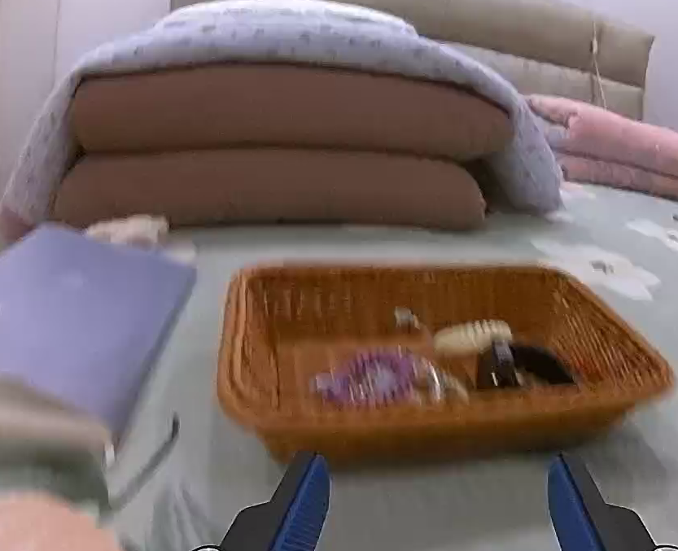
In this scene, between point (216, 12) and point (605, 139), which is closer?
point (216, 12)

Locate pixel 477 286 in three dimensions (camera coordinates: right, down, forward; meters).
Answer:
(0.119, 0.008, 0.423)

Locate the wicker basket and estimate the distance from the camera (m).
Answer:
[290,417], 0.238 m

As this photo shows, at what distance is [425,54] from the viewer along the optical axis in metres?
0.661

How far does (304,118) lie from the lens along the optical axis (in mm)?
651

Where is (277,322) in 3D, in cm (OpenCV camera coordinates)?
(-4.9, 3.7, 39.8)

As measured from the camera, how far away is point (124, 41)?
0.583m

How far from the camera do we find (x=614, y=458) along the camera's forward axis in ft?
0.958

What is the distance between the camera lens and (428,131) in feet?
2.288

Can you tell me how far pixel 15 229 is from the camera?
0.650m

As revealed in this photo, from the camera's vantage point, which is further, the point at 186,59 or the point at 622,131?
the point at 622,131

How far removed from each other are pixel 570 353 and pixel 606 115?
1194 mm

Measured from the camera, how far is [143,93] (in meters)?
0.592

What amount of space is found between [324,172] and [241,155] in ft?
0.378

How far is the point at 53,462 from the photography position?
27.0 centimetres

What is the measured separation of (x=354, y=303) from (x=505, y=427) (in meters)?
0.172

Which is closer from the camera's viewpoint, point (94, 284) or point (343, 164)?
point (94, 284)

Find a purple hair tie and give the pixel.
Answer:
[372, 377]

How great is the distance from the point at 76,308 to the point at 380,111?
0.472 meters
